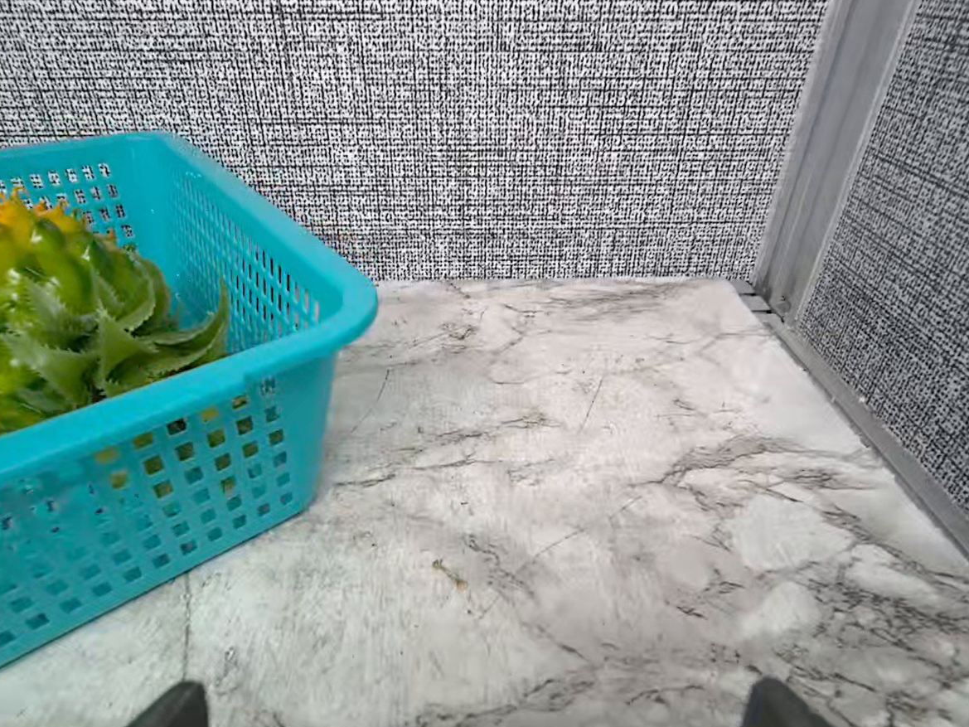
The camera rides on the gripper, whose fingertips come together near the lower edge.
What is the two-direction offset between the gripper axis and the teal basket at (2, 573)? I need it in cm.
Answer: left 15.5 cm / down 4.0 cm
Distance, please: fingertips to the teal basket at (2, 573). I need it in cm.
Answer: 17.7 cm
